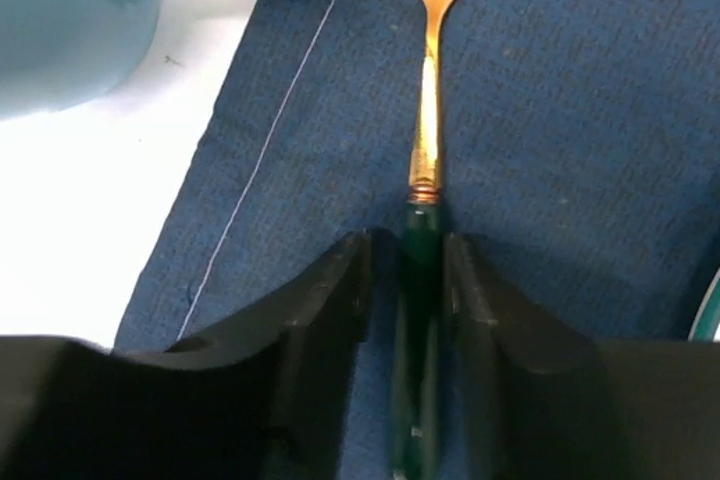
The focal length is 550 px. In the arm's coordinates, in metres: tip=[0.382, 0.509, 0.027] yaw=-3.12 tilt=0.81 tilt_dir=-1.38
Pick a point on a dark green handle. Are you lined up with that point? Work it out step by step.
Dark green handle: pixel (417, 340)
Going straight down, the gripper lands at: (406, 246)
Error right in the picture ≈ 0.004 m
Error up in the picture ≈ -0.024 m
Picture right, in the arm's axes = (cos(yaw), sin(yaw)) = (cos(-3.12), sin(-3.12)) = (-1.000, -0.022)
Picture up, in the arm's axes = (-sin(yaw), cos(yaw)) = (0.022, -1.000)
Move = error right × picture right + error up × picture up = 0.004 × (-1.000, -0.022) + (-0.024) × (0.022, -1.000) = (-0.005, 0.024) m
Target = tip + move = (0.382, 0.509) + (-0.005, 0.024) = (0.377, 0.533) m
Length of the move = √((-0.005)² + 0.024²) = 0.025 m
Lined up (within 0.02 m)? 0.025 ≥ 0.02, so no
